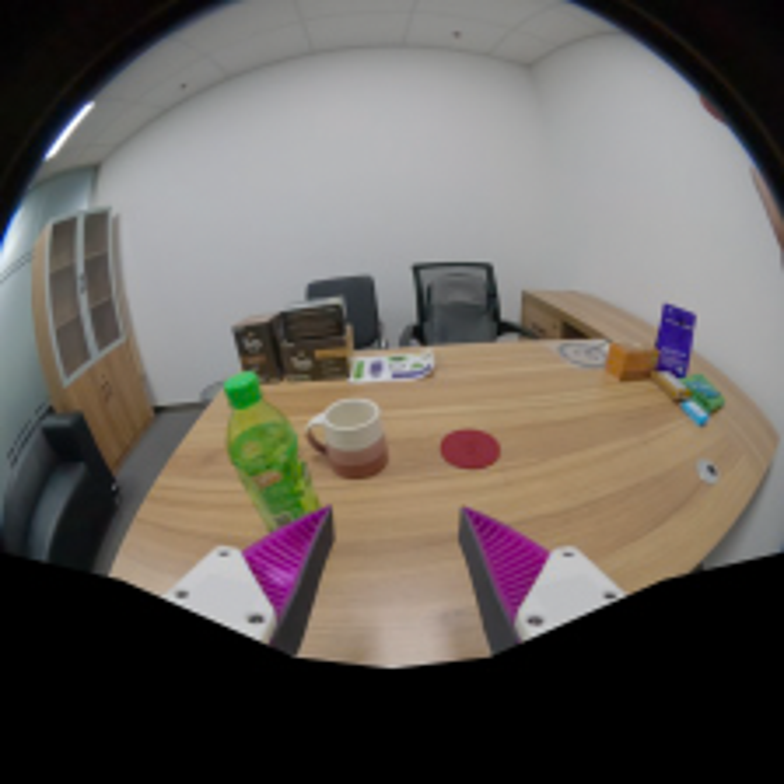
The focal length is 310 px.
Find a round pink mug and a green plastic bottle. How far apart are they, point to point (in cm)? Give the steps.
Round pink mug: pixel (355, 446), depth ~ 37.2 cm
Green plastic bottle: pixel (260, 442), depth ~ 22.3 cm
Offset across the image ~ 6.3 cm
Depth offset = 37.2 - 22.3 = 14.9 cm
Total distance = sqrt(offset across the image**2 + depth offset**2) = sqrt(6.3**2 + 14.9**2) = 16.2 cm
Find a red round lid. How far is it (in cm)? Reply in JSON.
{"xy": [460, 446], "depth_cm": 43.4}
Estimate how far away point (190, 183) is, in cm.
130.2
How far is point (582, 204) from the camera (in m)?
1.251
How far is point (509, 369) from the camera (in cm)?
65.3
